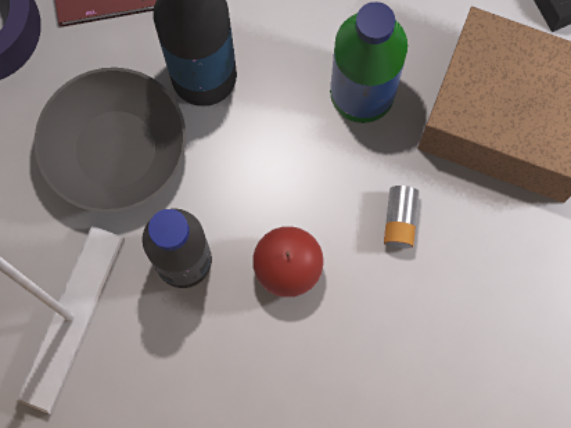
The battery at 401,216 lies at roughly 37.8 inches from the camera.
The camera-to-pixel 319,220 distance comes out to 38.9 inches.
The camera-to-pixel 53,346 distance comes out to 37.4 inches.
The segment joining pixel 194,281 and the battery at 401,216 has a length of 7.3 inches.
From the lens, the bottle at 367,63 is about 34.8 inches away.
